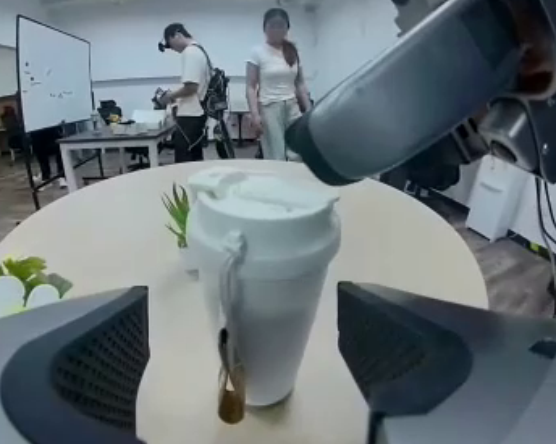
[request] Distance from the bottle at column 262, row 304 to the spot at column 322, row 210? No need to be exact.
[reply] 0.05 m
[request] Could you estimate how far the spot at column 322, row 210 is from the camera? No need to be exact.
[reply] 0.12 m
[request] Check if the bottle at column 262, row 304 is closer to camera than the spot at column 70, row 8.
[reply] yep
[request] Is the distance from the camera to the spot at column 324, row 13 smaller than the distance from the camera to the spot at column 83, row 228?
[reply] nope
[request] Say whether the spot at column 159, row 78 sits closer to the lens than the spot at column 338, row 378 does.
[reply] nope
